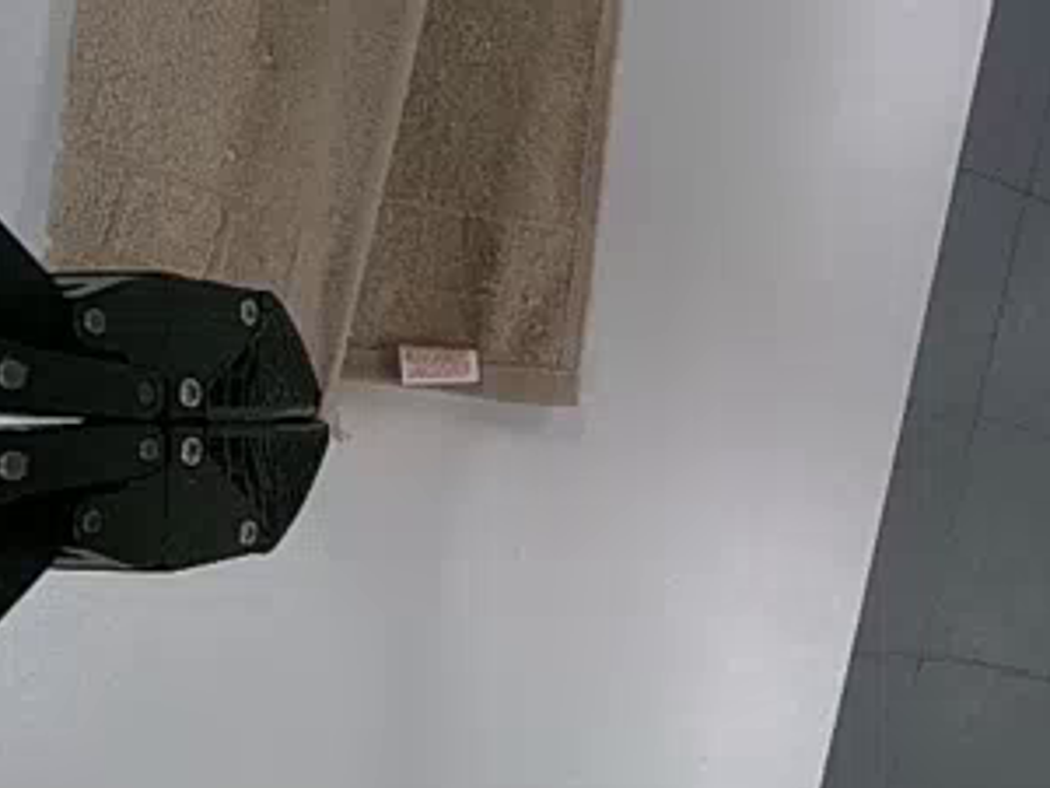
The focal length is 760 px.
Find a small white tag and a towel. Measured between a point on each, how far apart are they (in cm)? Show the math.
Small white tag: pixel (442, 365), depth ≈ 27.5 cm
Towel: pixel (498, 173), depth ≈ 27.9 cm
Difference across the image ≈ 7.4 cm
Depth difference = 27.9 − 27.5 = 0.4 cm
Distance = √(difference across the image² + depth difference²) = √(7.4² + 0.4²) = 7.4 cm
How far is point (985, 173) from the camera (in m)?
1.30
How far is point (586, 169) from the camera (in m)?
0.28
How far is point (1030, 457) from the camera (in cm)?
135.4
